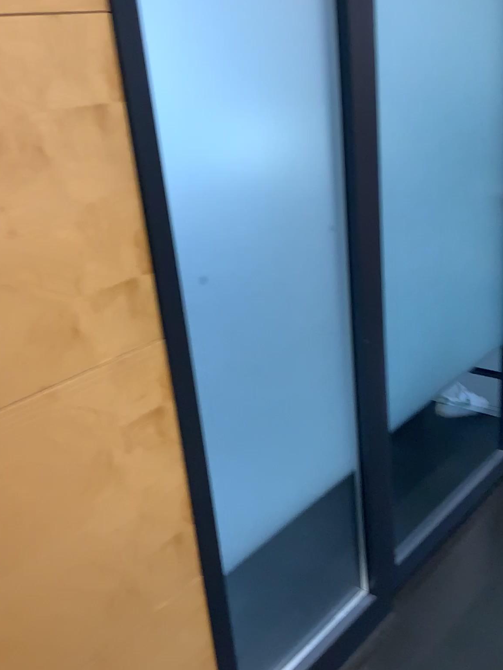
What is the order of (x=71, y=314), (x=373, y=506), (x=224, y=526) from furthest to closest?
(x=373, y=506) > (x=224, y=526) > (x=71, y=314)

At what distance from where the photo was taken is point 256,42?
123 centimetres

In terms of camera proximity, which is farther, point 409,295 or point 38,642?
point 409,295

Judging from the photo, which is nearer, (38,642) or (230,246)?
(38,642)

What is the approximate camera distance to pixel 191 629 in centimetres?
135

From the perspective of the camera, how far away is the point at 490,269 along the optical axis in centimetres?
219

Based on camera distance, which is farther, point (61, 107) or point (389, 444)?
point (389, 444)

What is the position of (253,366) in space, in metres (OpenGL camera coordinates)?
(0.00, -0.06, -1.38)

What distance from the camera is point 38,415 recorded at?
1007mm

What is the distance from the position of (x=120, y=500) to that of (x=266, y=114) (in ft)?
2.43

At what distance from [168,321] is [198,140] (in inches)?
12.3

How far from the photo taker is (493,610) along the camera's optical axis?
1952 mm

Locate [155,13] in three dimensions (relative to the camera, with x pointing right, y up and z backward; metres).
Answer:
(-0.14, 0.48, -1.02)

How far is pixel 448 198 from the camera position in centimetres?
190

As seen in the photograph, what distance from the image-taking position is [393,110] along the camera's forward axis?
1.61 metres

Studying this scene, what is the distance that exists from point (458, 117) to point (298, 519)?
130 centimetres

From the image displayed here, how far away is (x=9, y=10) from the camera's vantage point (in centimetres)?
87

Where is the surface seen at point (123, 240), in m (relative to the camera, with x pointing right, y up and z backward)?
(-0.20, 0.15, -1.07)

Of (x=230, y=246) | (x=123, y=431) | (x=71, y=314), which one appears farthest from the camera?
(x=230, y=246)

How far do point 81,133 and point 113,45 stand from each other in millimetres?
143

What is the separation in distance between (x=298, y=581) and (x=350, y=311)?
977 millimetres

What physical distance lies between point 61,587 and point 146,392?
334 mm

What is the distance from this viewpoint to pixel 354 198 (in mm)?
1522
